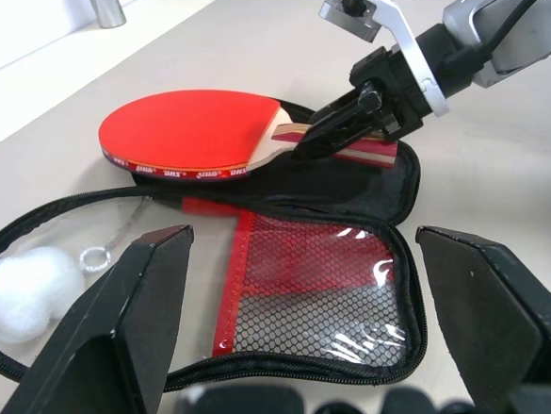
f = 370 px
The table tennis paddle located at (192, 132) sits 322 mm from the camera.
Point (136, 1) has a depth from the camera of 817 mm.
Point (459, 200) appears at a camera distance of 296 mm.
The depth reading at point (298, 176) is 326 mm.
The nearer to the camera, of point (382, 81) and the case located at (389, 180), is point (382, 81).
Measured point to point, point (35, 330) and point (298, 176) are 221 mm apart.
